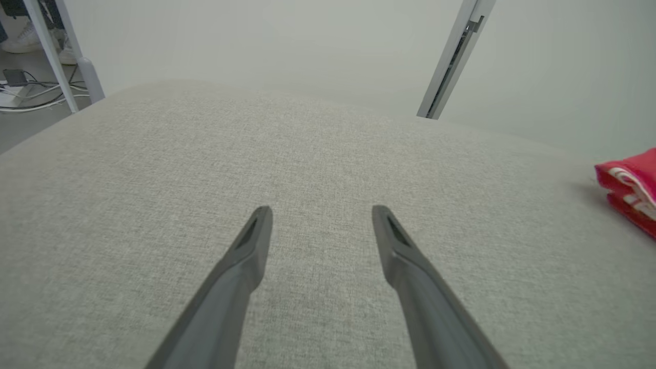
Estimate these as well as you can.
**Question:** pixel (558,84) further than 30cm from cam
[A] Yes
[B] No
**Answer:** A

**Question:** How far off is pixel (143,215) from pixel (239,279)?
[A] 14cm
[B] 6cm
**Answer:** A

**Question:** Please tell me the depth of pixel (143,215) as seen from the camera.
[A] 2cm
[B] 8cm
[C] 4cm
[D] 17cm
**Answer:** D

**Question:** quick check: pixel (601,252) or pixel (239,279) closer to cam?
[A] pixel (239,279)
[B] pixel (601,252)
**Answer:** A

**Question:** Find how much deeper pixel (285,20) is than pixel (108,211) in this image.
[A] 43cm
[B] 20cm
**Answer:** A

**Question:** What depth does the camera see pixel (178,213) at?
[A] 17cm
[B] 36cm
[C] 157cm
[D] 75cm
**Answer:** A

